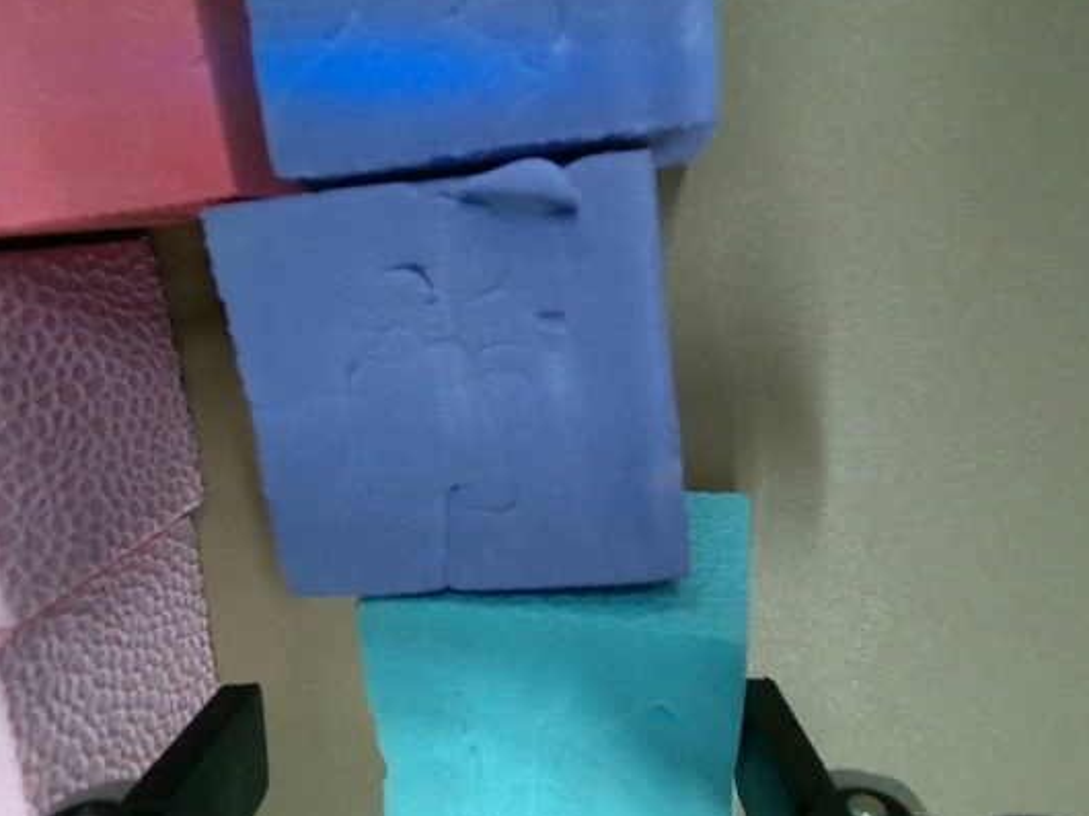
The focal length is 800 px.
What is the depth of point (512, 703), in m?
0.121
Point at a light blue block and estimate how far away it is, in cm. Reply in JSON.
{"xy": [559, 730], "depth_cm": 12.1}
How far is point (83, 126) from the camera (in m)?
0.106
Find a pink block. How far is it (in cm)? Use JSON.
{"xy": [44, 447], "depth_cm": 13.4}
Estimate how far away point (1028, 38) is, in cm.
14.6
